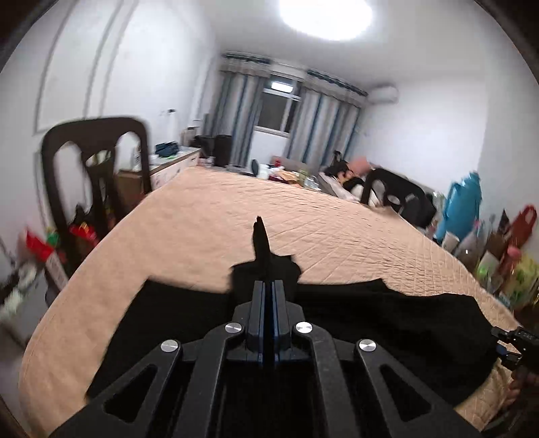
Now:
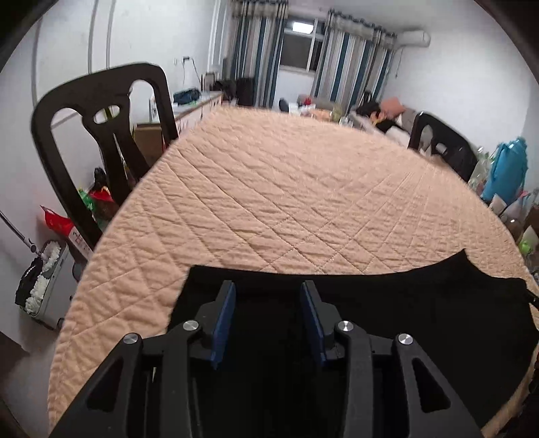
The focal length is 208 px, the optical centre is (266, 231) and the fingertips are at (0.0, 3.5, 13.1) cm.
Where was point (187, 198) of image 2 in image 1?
[152, 239]
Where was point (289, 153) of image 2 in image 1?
[239, 210]
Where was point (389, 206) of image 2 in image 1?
[313, 250]
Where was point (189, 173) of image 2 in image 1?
[156, 220]
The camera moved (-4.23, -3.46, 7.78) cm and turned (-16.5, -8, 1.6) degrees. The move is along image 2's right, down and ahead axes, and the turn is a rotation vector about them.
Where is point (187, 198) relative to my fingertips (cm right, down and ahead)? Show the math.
In image 1: (152, 239)
Lens distortion: too large to triangulate
Depth: about 20.8 cm
Right of the camera: about -8.4 cm
Down from the camera: about -3.5 cm
From the fingertips = (right, down, depth) - fingertips = (-8.4, -3.5, 20.8) - (0.0, 3.5, 13.1) = (-8.4, -7.0, 7.7) cm
Between the fingers? no
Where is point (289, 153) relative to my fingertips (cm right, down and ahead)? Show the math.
In image 1: (239, 210)
Lens distortion: too large to triangulate
Depth: about 31.7 cm
Right of the camera: about 3.8 cm
Down from the camera: about -12.5 cm
From the fingertips = (right, down, depth) - fingertips = (3.8, -12.5, 31.7) - (0.0, 3.5, 13.1) = (3.8, -16.0, 18.6) cm
Between the fingers? no
